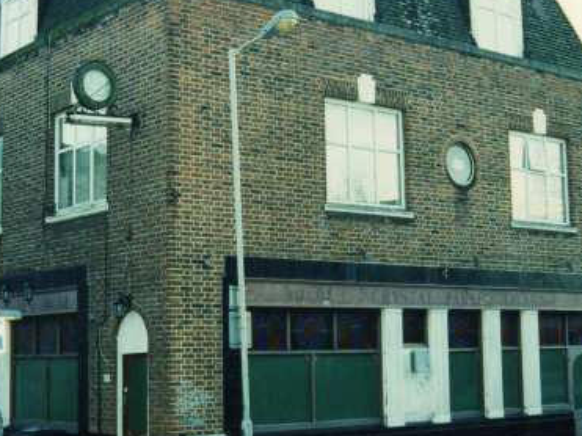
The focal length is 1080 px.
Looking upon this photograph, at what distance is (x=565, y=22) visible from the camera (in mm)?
24904

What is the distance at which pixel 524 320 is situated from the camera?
20.9m

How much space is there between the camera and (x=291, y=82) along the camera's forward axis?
17815 mm

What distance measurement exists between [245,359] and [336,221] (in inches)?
147

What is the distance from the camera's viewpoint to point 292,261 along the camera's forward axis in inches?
680

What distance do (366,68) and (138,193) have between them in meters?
4.77

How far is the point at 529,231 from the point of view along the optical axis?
21.2 metres

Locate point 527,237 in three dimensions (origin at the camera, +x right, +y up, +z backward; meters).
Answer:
(4.61, -0.38, -21.21)

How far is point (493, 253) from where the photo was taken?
808 inches

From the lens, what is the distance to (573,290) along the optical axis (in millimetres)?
21829

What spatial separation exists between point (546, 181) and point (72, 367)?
10.1m

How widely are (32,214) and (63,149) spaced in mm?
1440

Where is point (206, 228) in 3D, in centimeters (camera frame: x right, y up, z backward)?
(-129, -15, -1642)

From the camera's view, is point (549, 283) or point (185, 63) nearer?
point (185, 63)

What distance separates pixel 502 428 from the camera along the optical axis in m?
20.0

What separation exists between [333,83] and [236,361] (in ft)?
16.7

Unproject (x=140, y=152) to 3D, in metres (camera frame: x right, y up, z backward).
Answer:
(-2.37, 1.02, -16.94)

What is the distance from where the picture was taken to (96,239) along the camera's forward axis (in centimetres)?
1789

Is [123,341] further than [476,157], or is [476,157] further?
[476,157]

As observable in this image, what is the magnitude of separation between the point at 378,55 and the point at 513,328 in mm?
5991

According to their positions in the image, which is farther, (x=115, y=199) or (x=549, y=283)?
(x=549, y=283)
